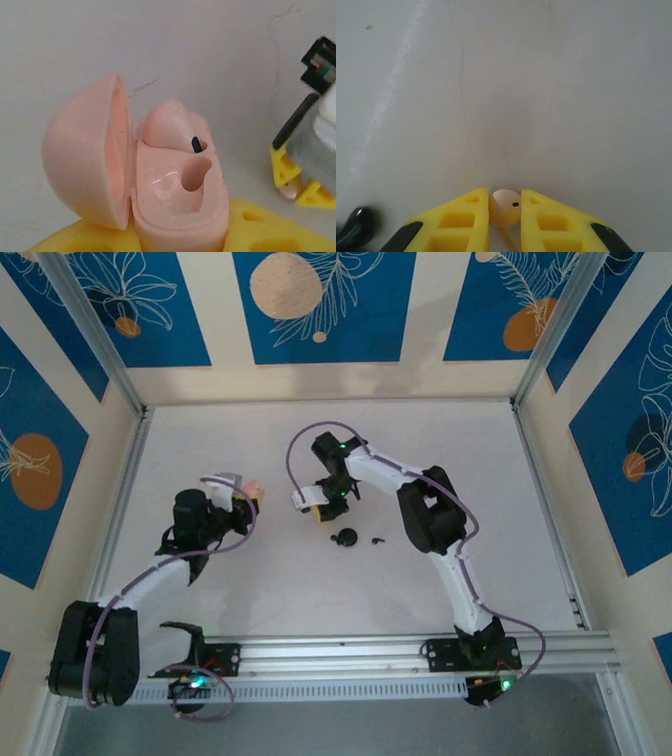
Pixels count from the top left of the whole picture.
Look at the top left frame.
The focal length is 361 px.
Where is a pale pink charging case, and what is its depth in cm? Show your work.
Location: (169, 184)
Edge pixels: (67, 102), (223, 240)
Size in pixels = √((223 − 67)² + (240 − 102)²) = 208 px
True size ≈ 4.2 cm
Distance from the camera = focal length × true size ÷ size in pixels = 361 × 4.2 ÷ 208 = 7.3 cm
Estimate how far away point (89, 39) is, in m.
0.310
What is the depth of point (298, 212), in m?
0.258
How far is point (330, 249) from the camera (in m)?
0.064
